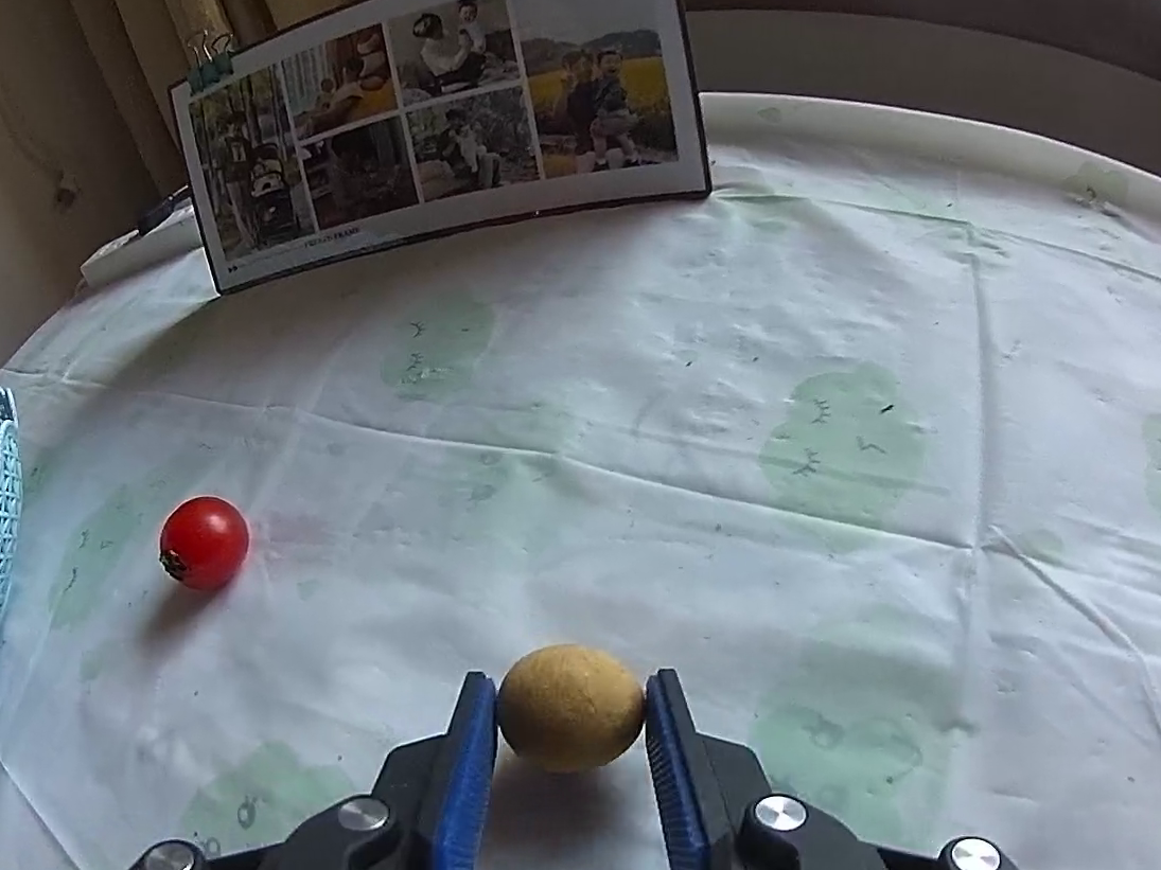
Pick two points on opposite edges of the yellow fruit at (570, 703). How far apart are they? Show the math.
True span: about 2.4 cm
Edges: (570, 644), (570, 770)
Span in the image = 770 - 644 = 126 px
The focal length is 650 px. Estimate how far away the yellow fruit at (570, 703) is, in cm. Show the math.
Depth = focal length * true span / span in the image = 650 * 2.4 / 126 = 12.4 cm
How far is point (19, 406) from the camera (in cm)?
34.2
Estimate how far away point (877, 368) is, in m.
0.186
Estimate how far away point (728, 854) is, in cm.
7.2
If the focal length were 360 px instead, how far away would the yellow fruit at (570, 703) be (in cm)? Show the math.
Depth = focal length * true span / span in the image = 360 * 2.4 / 126 = 6.9 cm
